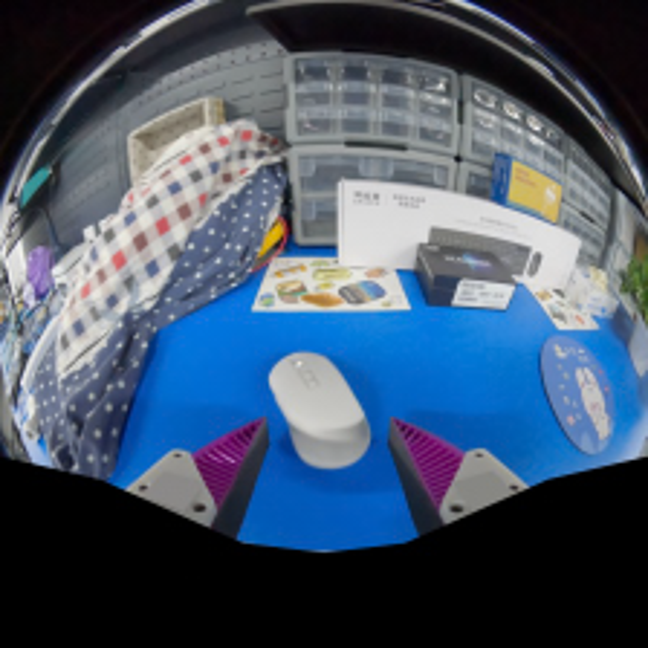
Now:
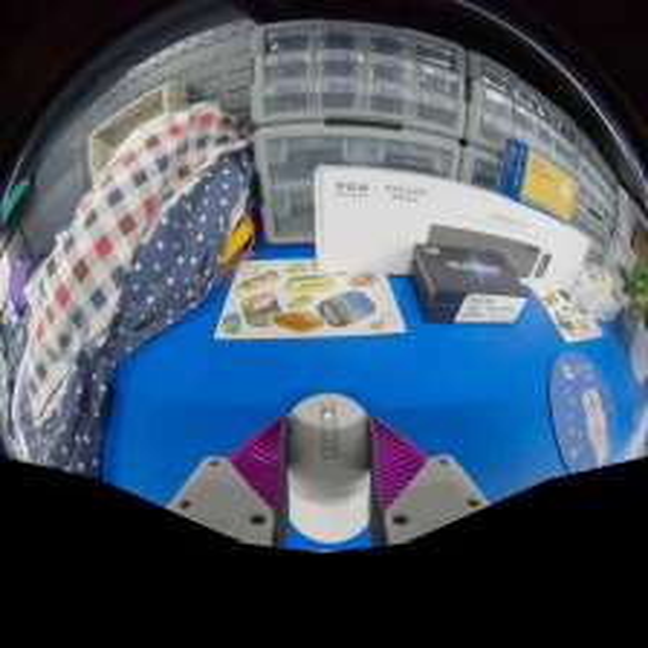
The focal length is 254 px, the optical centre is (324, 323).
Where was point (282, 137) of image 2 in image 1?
[310, 155]
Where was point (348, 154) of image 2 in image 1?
[364, 170]
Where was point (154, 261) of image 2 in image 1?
[205, 244]
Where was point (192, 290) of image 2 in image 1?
[234, 273]
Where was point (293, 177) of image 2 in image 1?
[319, 189]
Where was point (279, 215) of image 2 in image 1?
[306, 219]
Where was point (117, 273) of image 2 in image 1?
[172, 249]
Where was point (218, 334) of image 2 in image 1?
[255, 306]
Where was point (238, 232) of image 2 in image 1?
[272, 232]
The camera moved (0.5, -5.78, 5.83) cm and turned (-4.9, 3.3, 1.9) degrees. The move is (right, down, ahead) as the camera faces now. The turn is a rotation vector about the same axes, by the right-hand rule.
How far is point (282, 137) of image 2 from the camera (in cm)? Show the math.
In image 1: (310, 155)
Lens distortion: too large to triangulate
Depth by eye ≈ 25.4 cm
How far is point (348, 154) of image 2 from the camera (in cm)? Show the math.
In image 1: (364, 170)
Lens distortion: too large to triangulate
Depth by eye ≈ 27.2 cm
